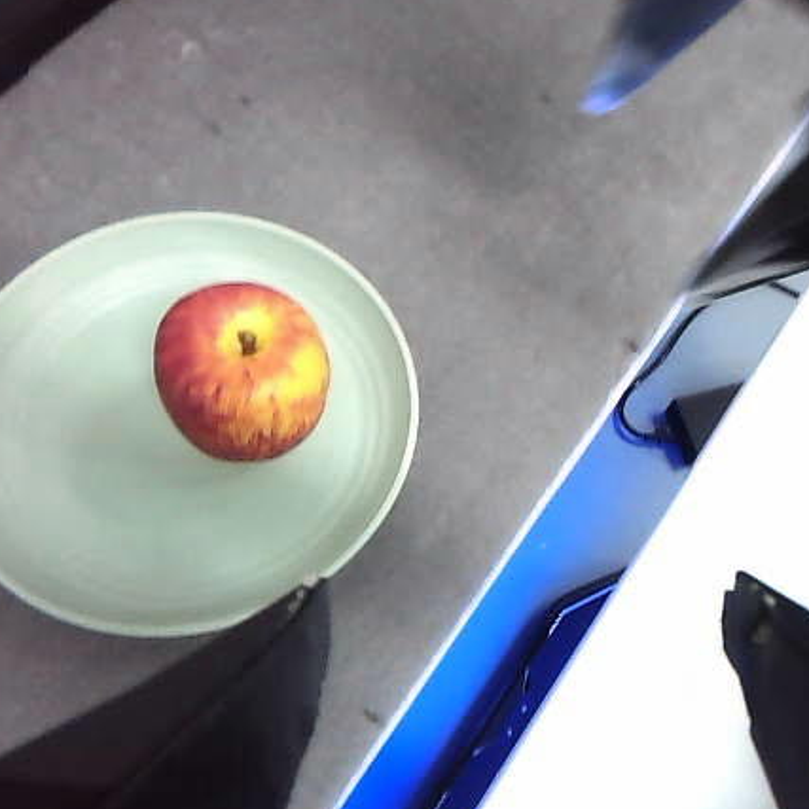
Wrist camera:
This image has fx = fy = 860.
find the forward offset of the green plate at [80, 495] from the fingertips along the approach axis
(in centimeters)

23.0 centimeters

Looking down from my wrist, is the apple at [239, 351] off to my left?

yep

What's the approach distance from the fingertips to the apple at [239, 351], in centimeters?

21.7 centimeters

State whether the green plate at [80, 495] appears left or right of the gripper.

left

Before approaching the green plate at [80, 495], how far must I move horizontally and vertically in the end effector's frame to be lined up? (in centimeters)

19.7 centimeters to the left, then 8.8 centimeters down

